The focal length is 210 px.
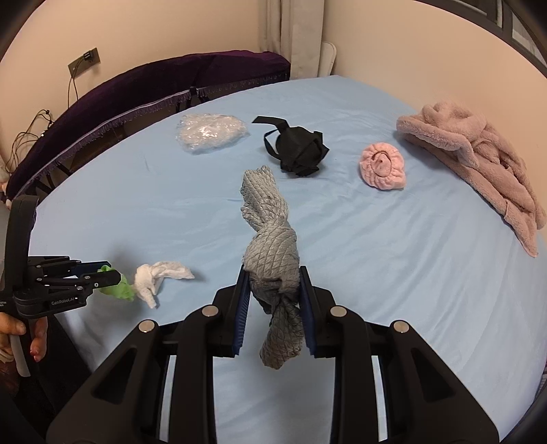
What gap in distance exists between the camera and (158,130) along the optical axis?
51.0 centimetres

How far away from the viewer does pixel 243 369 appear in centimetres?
19.3

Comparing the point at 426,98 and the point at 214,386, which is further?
the point at 426,98

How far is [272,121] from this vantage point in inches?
12.07

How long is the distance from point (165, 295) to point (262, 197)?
212 mm

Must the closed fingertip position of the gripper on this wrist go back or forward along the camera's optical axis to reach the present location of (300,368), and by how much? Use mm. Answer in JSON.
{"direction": "forward", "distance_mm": 63}

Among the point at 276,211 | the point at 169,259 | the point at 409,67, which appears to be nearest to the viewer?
the point at 276,211

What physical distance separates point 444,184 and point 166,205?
578 mm

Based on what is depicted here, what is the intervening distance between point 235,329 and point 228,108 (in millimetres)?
615

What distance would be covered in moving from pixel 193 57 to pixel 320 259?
2.849ft

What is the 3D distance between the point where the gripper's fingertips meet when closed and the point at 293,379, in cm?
15.5

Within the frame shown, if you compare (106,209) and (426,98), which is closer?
(106,209)

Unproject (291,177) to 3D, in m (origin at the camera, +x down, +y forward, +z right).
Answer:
(-0.072, 0.361, 0.031)

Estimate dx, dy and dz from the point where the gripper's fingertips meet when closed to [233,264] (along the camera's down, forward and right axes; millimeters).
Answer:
(24, 142, -55)

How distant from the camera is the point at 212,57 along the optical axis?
0.64 metres

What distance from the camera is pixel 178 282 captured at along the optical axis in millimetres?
258

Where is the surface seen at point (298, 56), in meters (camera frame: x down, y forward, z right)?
(-0.750, 0.752, 0.115)

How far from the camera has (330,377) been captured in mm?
182

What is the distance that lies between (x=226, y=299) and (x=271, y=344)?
1.73 inches

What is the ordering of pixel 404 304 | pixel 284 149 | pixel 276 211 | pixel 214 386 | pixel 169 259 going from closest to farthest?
pixel 276 211 → pixel 214 386 → pixel 404 304 → pixel 169 259 → pixel 284 149

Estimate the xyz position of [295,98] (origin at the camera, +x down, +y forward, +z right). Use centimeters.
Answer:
(-38.1, 58.1, 7.0)

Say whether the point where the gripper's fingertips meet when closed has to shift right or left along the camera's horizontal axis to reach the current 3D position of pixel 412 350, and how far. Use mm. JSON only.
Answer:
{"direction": "right", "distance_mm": 48}

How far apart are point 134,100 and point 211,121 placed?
50.7 cm

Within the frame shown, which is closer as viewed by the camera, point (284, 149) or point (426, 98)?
point (284, 149)

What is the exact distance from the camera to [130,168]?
1.357 ft

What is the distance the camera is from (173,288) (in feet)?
0.83

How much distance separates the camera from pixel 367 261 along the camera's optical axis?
264 mm
